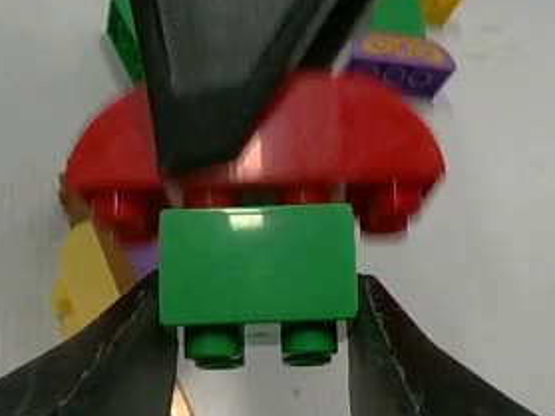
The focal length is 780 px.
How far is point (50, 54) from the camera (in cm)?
40.4
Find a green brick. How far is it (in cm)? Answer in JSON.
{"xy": [257, 263], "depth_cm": 12.5}
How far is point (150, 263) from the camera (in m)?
0.336
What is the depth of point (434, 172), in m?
0.132
